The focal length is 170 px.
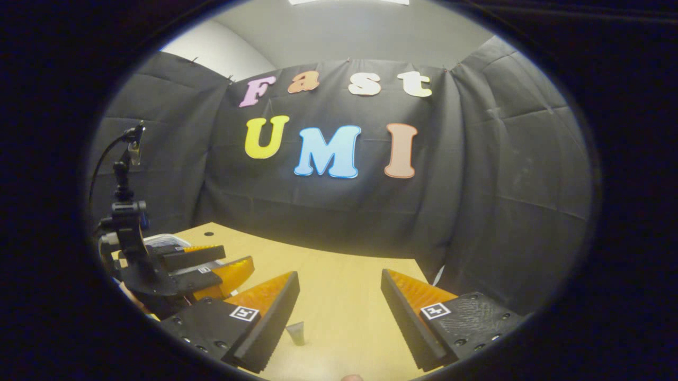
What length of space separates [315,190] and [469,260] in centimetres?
81.7

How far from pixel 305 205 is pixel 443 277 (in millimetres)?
845

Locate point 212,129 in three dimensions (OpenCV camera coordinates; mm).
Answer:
(-1048, -607, 979)

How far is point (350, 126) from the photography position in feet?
2.613

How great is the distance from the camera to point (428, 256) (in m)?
0.739

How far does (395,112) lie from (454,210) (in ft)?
2.123

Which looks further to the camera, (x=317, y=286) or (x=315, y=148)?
(x=315, y=148)

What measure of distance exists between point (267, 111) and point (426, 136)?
3.161 feet

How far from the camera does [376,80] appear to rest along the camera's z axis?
2.489ft

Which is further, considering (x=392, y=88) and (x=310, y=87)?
(x=310, y=87)

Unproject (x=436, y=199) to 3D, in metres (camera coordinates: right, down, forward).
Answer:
(0.463, 0.022, 0.720)

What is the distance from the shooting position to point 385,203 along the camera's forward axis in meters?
0.782

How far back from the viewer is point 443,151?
69.7cm

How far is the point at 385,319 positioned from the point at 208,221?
1.314 m

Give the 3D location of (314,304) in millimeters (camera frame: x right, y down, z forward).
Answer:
(-72, 344, 373)

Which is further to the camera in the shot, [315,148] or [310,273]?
[315,148]

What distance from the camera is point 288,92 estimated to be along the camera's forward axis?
859mm

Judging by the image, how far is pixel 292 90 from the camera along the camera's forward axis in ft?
2.804

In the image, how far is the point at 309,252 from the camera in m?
0.700

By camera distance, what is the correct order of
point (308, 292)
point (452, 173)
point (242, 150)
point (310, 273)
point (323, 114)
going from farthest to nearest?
point (242, 150)
point (323, 114)
point (452, 173)
point (310, 273)
point (308, 292)

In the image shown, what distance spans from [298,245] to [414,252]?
2.038 ft

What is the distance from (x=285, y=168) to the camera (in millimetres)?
870

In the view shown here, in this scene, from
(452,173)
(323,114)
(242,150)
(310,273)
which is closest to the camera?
(310,273)
